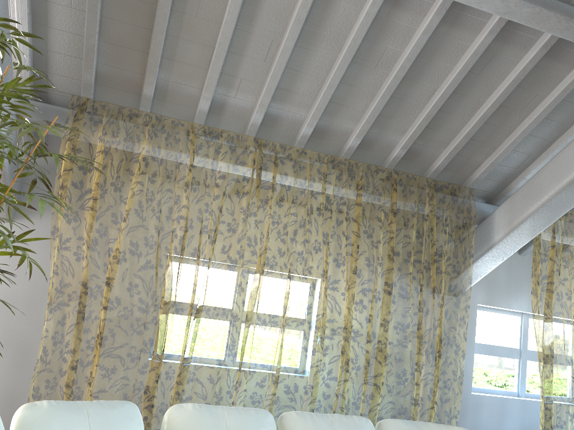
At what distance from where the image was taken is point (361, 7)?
356 centimetres

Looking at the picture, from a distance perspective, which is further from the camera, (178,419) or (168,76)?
(168,76)

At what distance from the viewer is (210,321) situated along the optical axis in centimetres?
946

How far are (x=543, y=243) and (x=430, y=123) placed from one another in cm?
762

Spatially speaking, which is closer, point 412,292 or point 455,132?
point 455,132

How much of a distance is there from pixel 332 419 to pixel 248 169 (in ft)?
25.9

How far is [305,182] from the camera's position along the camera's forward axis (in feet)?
31.0

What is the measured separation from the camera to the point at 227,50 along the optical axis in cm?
384

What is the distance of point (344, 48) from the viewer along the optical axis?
12.4 ft

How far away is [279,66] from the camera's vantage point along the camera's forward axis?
388 centimetres

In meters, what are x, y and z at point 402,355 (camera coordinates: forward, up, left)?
(9.69, -2.52, -2.07)

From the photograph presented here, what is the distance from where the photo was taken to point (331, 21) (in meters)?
3.65

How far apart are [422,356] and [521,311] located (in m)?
3.75

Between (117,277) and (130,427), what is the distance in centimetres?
802

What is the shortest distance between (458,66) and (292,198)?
21.4 ft

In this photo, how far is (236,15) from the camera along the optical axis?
139 inches

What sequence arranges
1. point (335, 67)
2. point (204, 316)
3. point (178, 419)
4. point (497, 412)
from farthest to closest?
point (204, 316) → point (497, 412) → point (335, 67) → point (178, 419)

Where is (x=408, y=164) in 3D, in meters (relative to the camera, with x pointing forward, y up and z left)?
(4.85, 0.46, -1.09)

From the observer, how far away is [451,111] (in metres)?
4.34

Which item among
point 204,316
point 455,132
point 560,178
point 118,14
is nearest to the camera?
point 118,14

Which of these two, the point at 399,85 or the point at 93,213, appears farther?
the point at 93,213

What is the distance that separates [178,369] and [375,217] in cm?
462

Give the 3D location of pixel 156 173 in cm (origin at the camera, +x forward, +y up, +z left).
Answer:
(1044, 80, 250)
